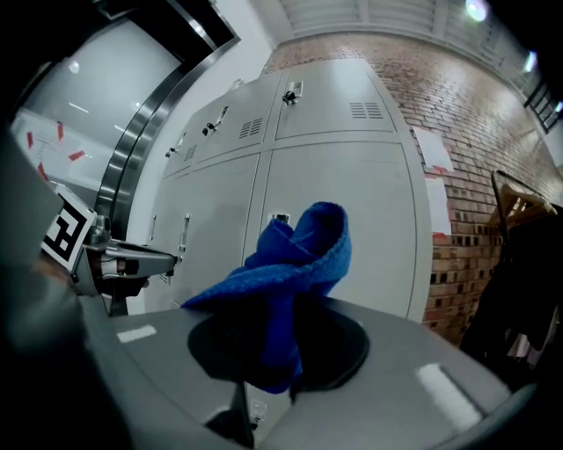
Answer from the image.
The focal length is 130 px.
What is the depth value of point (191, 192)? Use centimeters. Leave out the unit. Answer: 36
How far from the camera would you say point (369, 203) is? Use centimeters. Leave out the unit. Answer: 18
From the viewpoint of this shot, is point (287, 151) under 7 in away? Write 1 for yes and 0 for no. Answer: 0
